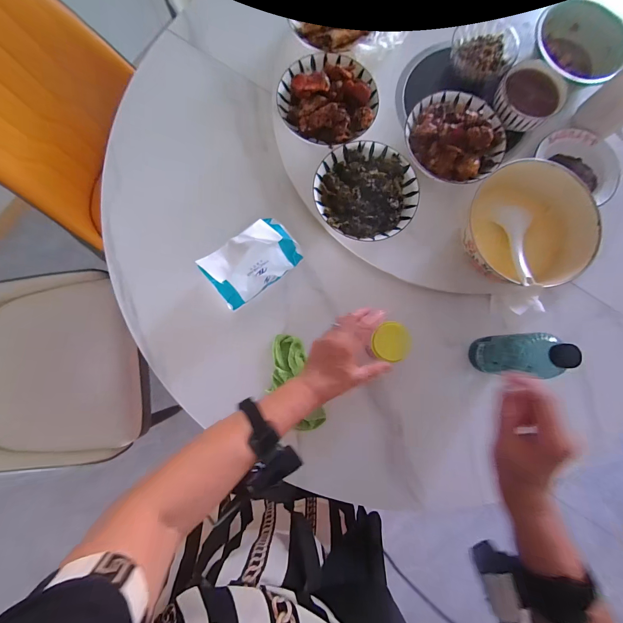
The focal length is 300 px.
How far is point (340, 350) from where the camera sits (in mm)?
413

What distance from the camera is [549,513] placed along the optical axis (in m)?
0.299

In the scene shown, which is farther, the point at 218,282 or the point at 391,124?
the point at 391,124

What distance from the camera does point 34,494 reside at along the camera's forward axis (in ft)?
4.184

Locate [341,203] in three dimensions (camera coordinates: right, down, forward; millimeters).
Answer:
(52, -186, 520)

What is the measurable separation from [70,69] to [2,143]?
240 mm

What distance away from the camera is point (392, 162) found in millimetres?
529

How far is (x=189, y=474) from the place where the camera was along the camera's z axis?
0.986ft

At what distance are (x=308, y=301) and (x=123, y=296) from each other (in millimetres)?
338

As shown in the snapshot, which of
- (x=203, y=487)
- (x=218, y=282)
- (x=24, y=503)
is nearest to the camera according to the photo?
(x=203, y=487)

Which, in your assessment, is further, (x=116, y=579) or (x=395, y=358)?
(x=395, y=358)

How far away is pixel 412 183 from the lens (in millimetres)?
532

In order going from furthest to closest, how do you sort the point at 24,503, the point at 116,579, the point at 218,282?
the point at 24,503, the point at 218,282, the point at 116,579

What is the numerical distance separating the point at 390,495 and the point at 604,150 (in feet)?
2.459

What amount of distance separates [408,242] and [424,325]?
0.521ft

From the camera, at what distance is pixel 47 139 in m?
0.774

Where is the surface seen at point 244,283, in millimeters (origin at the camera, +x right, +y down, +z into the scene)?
(-108, -45, 494)

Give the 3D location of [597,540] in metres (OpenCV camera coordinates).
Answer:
(1.187, 0.949, 1.257)

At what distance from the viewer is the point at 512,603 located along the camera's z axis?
0.304 m

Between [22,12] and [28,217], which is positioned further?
[28,217]

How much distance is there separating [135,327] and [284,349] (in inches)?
10.70

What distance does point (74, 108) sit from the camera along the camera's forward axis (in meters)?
0.780

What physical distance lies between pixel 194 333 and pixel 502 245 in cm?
54.9
